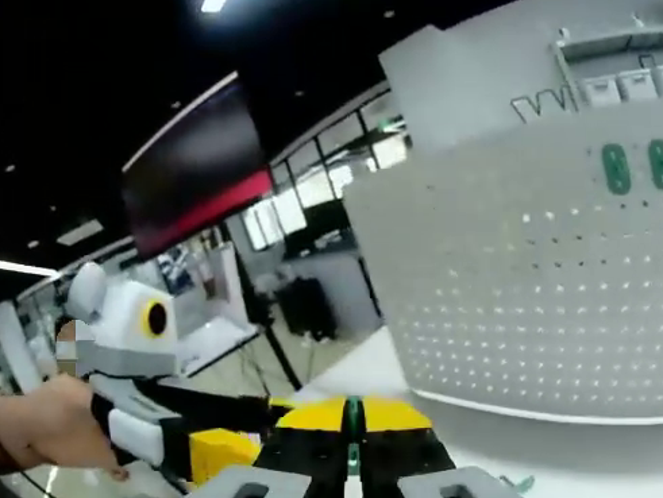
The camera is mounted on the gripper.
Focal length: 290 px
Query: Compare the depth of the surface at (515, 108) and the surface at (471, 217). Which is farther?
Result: The surface at (515, 108)
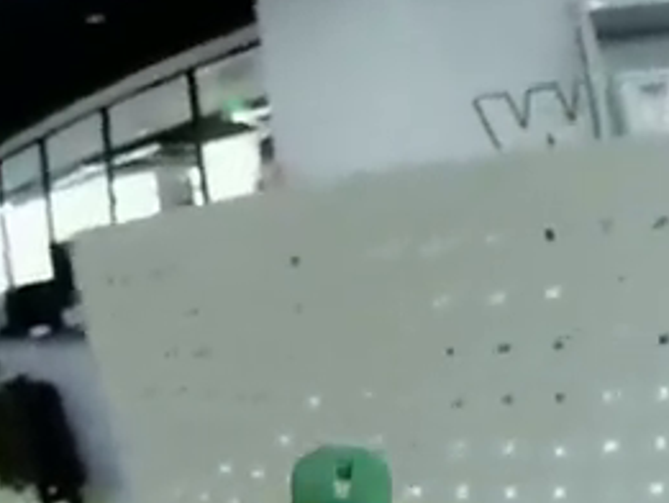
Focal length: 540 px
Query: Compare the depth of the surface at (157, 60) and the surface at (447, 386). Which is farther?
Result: The surface at (157, 60)
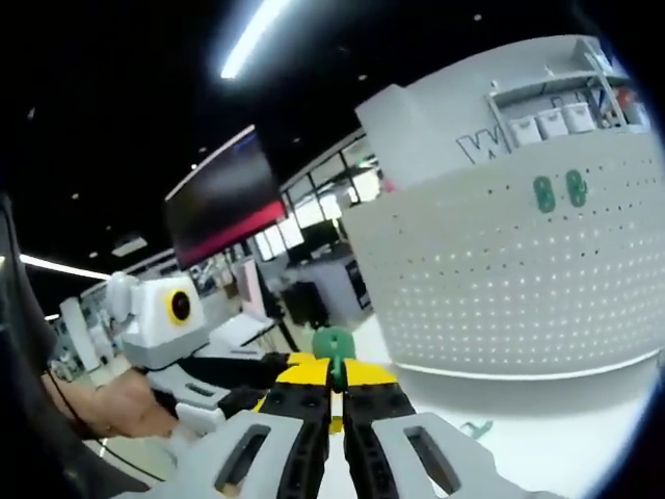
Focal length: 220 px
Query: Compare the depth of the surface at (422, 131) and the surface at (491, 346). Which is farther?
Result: The surface at (422, 131)
